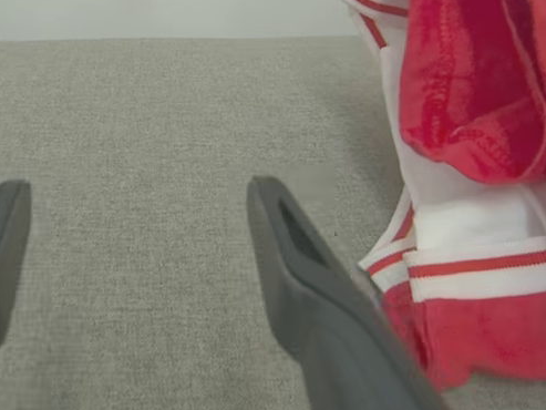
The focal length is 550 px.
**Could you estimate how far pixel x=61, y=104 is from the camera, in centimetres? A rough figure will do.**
28 centimetres.

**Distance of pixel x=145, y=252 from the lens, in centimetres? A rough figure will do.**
20 centimetres.

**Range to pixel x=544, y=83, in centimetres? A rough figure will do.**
19 centimetres.

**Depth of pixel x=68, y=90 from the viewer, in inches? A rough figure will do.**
12 inches.

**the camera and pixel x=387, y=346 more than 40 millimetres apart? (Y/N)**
Y.

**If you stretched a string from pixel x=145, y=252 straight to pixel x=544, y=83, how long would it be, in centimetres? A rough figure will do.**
14 centimetres.

